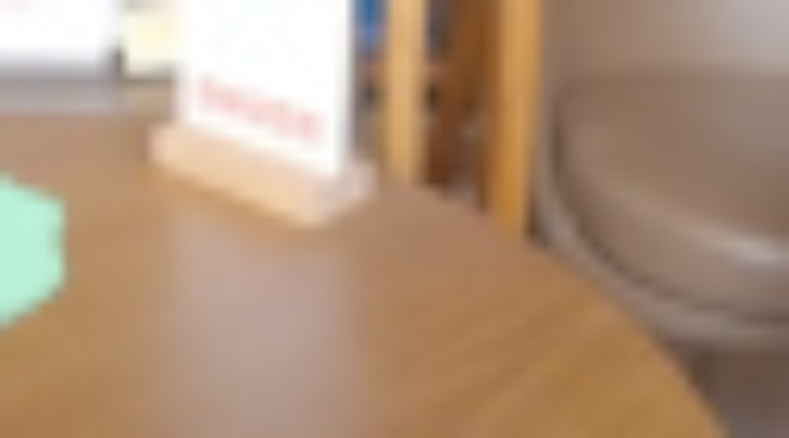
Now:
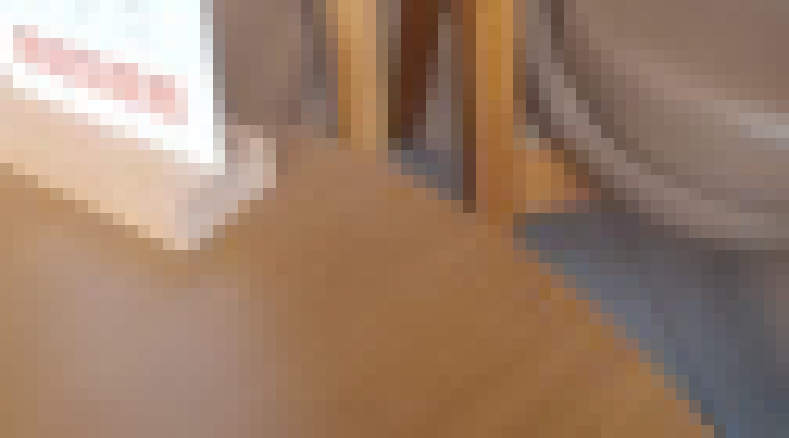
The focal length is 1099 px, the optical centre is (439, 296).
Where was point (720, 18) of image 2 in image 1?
[690, 167]
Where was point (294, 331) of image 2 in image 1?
[387, 272]
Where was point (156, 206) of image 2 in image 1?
[292, 194]
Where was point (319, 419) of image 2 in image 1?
[404, 313]
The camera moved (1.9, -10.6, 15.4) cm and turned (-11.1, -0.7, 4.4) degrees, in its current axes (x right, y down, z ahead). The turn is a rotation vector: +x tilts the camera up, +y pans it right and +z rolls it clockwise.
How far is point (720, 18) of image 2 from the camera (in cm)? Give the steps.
Match in image 1: (690, 167)
Lens distortion: too large to triangulate
Depth by eye ≈ 66.2 cm
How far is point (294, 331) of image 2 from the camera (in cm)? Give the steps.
Match in image 1: (387, 272)
Lens distortion: small
Corrected for the turn = (387, 272) rotated by (11.1, 0.7, -4.4) degrees = (389, 59)
Shift in y = 59 − 331 = -272 px
Pixels from centre = 59 − 296 = -237 px
Depth = (focal length × move down − pixels from centre × move ahead) ÷ shift = (1099 × (-10.6) − (-237) × 15.4) ÷ (-272) = (-11649.4 − (-3649.8)) ÷ (-272) = -7999.6 ÷ (-272) = 29.4 cm
